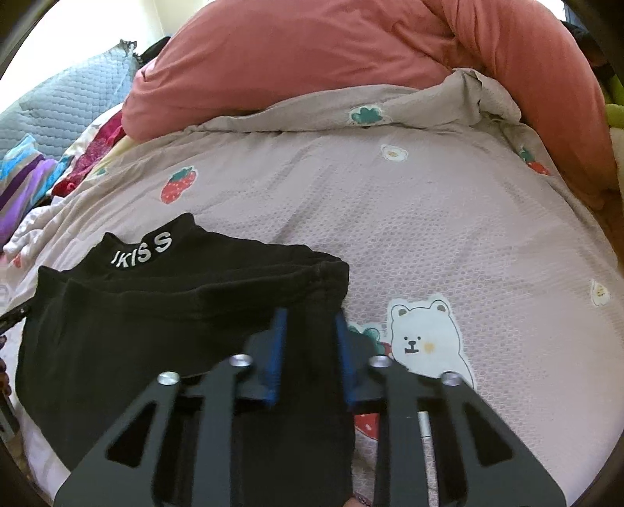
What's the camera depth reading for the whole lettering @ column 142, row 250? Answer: About 7.7 in.
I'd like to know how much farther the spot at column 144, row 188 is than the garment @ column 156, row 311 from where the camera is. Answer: About 6.0 in.
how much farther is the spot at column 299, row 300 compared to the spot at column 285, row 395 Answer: About 1.3 in.
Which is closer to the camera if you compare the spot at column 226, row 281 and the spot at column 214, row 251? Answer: The spot at column 226, row 281.
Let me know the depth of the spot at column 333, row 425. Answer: About 3.7 in.
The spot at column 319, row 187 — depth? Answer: About 8.7 in.
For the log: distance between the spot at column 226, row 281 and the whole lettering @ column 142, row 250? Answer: About 4.8 in.
